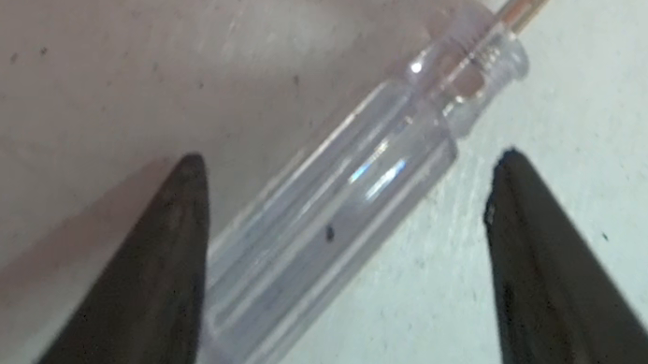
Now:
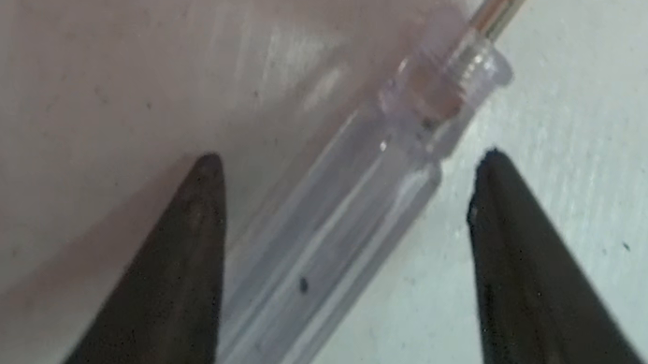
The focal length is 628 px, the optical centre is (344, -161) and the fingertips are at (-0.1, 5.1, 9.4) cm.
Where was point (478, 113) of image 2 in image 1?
[493, 101]
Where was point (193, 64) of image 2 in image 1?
[242, 46]
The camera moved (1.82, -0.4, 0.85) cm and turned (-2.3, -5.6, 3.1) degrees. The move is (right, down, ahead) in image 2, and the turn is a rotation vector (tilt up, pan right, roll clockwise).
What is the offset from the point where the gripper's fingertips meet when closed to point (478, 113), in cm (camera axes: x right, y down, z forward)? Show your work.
Match in image 1: (493, 101)
Lens distortion: small
Corrected for the turn = (493, 101) rotated by (2.3, 5.6, -3.1) degrees = (570, 69)
Shift in x = 570 - 478 = 92 px
Pixels from centre = 570 - 344 = 226 px
Depth = (focal length * move right - pixels from centre * move ahead) / shift = (628 * 1.82 - 226 * 0.85) / 92 = (1142.96 - 192.1) / 92 = 950.86 / 92 = 10.3 cm
Right of the camera: about 2.2 cm
Down from the camera: about 4.2 cm
Offset = (right, down, depth) - fingertips = (2.2, 4.2, 10.3) - (-0.1, 5.1, 9.4) = (2.3, -0.9, 0.9) cm
Is that point where the fingertips would close? maybe
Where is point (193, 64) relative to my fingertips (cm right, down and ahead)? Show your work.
Match in image 1: (242, 46)
Lens distortion: small
Corrected for the turn = (242, 46) rotated by (2.3, 5.6, -3.1) degrees = (315, 20)
Shift in x = 315 - 193 = 122 px
Pixels from centre = 315 - 344 = -29 px
Depth = (focal length * move right - pixels from centre * move ahead) / shift = (628 * 1.82 - (-29) * 0.85) / 122 = (1142.96 - (-24.65)) / 122 = 1167.61 / 122 = 9.6 cm
Right of the camera: about -2.3 cm
Down from the camera: about 3.2 cm
Offset = (right, down, depth) - fingertips = (-2.3, 3.2, 9.6) - (-0.1, 5.1, 9.4) = (-2.2, -1.9, 0.2) cm
Is that point where the fingertips would close? maybe
